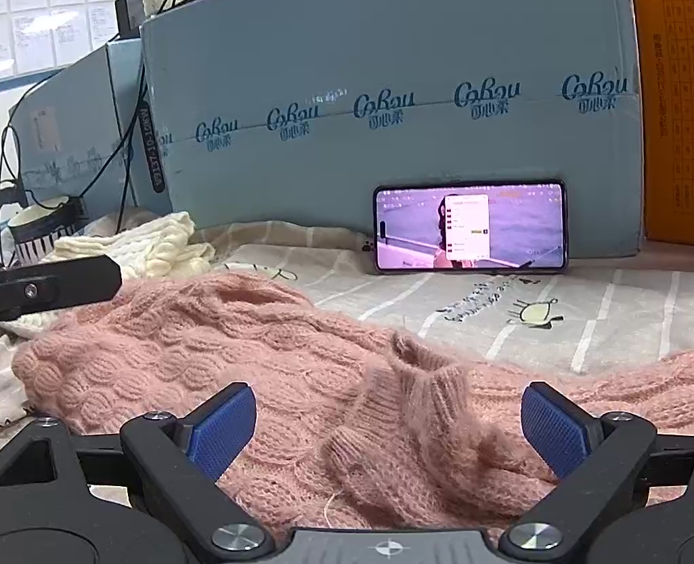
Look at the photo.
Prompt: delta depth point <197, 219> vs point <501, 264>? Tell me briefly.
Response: About 129 millimeters.

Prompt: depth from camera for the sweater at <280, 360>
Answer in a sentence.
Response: It's about 229 millimeters away.

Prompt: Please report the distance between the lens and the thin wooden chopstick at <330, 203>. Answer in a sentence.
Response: I can't see the thin wooden chopstick here.

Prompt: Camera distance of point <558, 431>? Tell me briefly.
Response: 102 millimeters.

